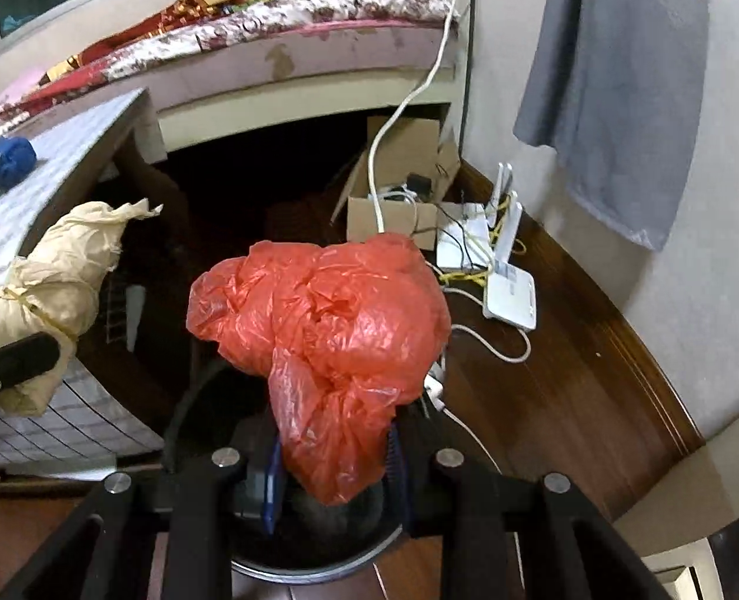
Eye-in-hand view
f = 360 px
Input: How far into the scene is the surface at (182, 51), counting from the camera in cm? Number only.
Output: 49.5
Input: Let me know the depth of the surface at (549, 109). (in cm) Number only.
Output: 43.1
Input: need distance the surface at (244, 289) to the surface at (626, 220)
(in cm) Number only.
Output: 42.3
